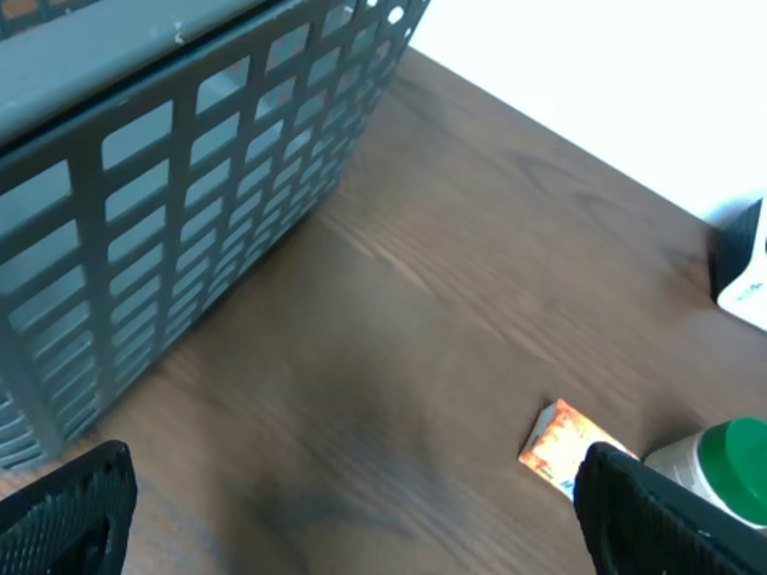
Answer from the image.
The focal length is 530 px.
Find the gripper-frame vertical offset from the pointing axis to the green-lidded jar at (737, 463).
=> 0.174 m down
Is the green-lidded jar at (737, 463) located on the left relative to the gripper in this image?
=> no
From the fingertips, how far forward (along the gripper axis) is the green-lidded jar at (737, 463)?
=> 0.176 m
